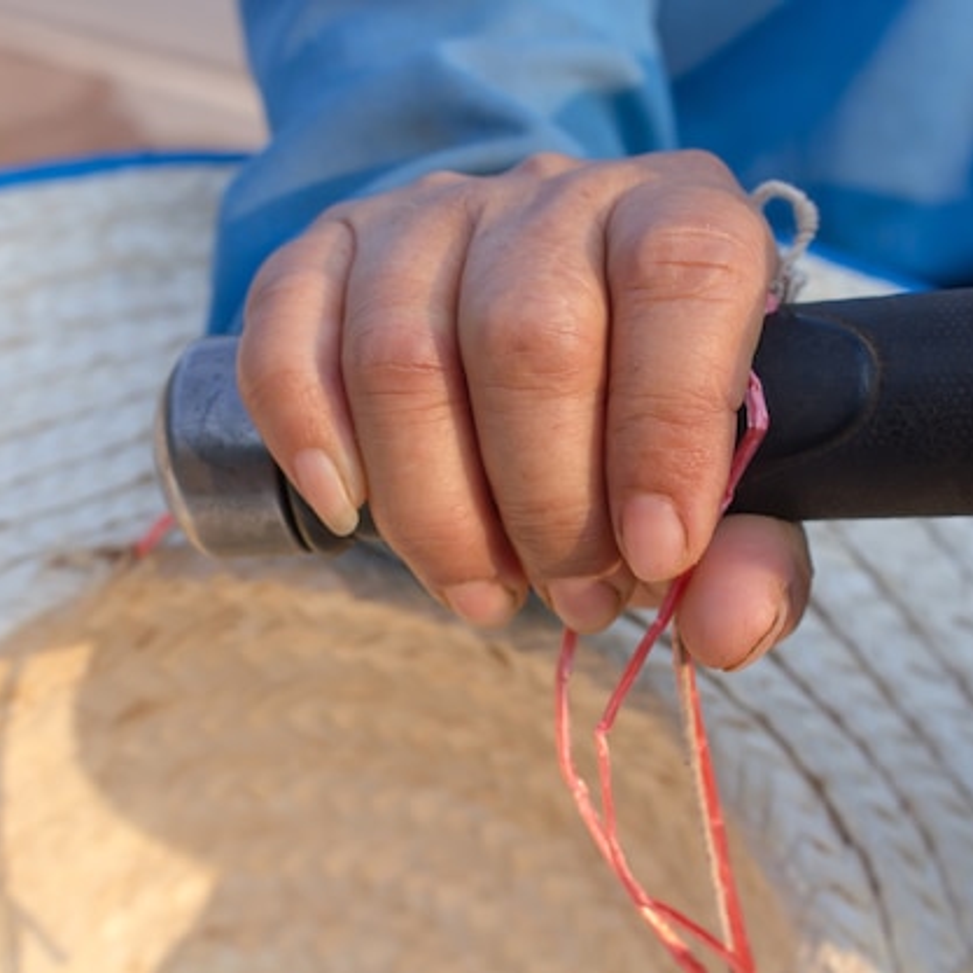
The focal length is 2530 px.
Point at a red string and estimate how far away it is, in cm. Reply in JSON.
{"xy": [698, 757], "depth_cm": 41.3}
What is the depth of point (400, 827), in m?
0.56
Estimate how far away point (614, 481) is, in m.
0.39
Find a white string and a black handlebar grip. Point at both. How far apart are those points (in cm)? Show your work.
White string: at (799, 241), depth ≈ 42.4 cm
Black handlebar grip: at (815, 453), depth ≈ 37.9 cm
Difference across the image ≈ 3.6 cm
Depth difference = 42.4 - 37.9 = 4.5 cm
Total distance = sqrt(difference across the image^2 + depth difference^2) = sqrt(3.6^2 + 4.5^2) = 5.8 cm
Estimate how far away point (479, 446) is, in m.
0.40
